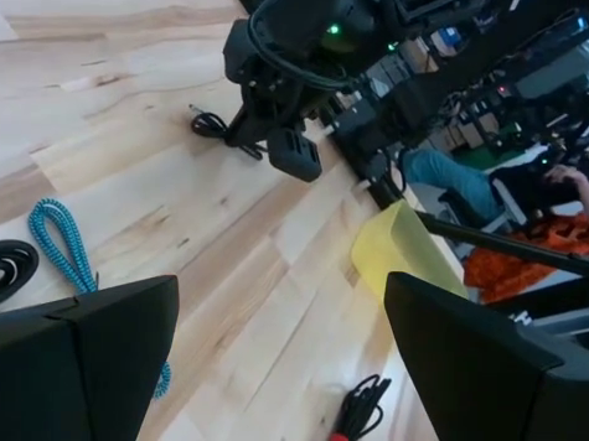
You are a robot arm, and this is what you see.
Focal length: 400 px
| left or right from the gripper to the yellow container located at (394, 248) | right |
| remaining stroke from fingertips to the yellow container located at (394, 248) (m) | 0.37 |
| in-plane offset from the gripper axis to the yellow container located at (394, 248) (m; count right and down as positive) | 0.18, 0.15 |
